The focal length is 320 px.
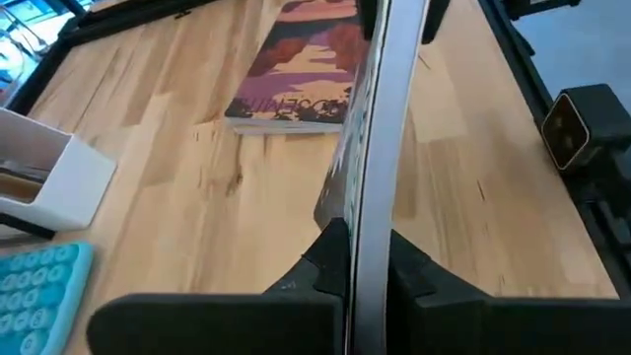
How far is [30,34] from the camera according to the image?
305.4cm

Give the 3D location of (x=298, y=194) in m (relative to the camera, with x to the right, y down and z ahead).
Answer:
(-0.019, 0.014, 0.299)

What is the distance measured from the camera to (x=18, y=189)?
308 mm

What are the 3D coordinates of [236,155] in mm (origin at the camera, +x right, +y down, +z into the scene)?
(-90, -27, 349)

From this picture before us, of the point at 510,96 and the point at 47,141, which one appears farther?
the point at 47,141

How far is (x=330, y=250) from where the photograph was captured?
0.081m

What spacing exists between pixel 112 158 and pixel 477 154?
0.427 m

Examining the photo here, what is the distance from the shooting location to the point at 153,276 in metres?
0.298

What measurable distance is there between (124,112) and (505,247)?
499 millimetres

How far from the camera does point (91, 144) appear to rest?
0.443 m

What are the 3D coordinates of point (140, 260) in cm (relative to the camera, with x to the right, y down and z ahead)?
(-17.5, 7.9, 31.2)

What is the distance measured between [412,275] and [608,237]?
0.735ft

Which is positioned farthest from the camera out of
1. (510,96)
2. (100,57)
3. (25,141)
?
(100,57)

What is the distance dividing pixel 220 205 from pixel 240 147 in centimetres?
7.2

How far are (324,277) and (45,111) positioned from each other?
672 mm

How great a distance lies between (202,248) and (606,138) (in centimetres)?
31.8

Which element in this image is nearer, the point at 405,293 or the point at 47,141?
the point at 405,293

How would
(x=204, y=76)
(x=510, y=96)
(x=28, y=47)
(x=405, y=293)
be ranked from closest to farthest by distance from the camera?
(x=405, y=293) → (x=510, y=96) → (x=204, y=76) → (x=28, y=47)

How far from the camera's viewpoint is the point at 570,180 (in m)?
0.231

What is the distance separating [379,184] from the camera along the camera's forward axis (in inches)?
2.73

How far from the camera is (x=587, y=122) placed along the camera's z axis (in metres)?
0.201

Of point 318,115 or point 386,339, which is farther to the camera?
point 318,115

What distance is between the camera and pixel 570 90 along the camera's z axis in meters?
0.216
